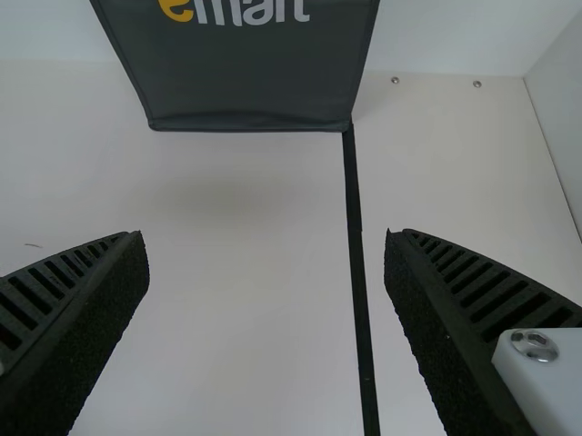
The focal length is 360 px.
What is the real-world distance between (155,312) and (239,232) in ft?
0.455

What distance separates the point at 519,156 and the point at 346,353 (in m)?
0.400

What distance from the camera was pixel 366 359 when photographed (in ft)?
1.328

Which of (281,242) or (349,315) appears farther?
(281,242)

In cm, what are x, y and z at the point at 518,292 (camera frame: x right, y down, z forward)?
(5.2, 1.7, 8.0)

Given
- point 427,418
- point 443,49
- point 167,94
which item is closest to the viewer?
point 427,418

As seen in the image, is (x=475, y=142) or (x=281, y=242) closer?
(x=281, y=242)

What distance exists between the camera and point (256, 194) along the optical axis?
0.487 metres

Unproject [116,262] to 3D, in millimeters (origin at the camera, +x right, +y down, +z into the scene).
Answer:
(-47, 12, 96)

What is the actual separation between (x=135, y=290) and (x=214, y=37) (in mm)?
348

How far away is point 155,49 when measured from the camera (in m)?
0.400

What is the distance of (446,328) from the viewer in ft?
0.242

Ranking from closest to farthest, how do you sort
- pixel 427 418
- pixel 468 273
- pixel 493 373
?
pixel 493 373, pixel 468 273, pixel 427 418

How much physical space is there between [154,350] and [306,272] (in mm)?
196

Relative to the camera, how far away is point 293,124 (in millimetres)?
523

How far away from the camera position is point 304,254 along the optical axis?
454mm

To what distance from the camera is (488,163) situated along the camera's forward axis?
52.9 cm

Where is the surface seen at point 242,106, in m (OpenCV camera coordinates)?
(-0.067, -0.151, 0.485)

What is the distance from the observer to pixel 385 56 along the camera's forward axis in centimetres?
57.3

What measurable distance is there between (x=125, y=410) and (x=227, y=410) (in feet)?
0.353

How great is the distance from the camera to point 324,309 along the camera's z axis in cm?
42.6

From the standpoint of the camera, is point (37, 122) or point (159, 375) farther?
point (37, 122)

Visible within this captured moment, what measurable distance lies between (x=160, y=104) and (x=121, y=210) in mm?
153
